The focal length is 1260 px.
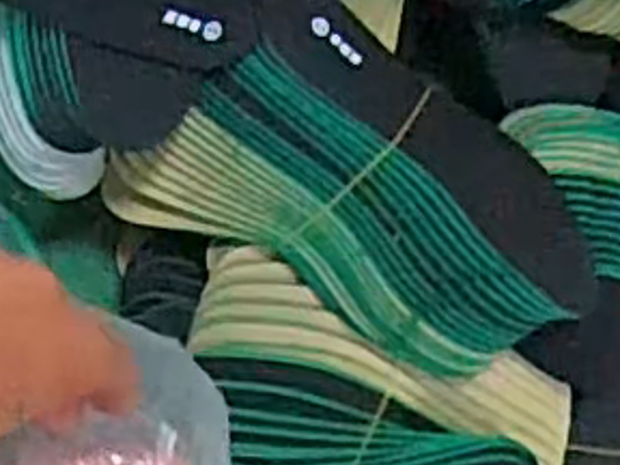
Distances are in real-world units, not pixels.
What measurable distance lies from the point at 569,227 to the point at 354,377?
166 millimetres

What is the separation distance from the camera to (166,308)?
0.84 meters

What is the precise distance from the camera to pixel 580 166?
0.80m

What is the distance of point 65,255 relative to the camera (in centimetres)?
84.3

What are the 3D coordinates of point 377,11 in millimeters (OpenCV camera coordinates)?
(42, -137, 781)

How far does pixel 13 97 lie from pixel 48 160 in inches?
1.65

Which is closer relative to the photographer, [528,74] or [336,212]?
[336,212]

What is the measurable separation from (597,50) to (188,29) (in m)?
0.28

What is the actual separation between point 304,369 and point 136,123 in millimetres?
182

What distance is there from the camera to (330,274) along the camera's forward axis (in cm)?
74.8

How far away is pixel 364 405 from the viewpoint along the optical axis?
2.558 feet

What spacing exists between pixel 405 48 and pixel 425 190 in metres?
0.15

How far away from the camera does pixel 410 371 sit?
2.583 ft

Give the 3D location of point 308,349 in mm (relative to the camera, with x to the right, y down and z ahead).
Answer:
(-1, 71, 770)

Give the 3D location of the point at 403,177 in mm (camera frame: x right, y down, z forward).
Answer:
(53, -31, 719)

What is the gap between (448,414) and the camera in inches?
31.71

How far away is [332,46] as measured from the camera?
28.68 inches

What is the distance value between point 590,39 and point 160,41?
290 millimetres

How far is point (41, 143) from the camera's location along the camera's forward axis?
72.1 centimetres
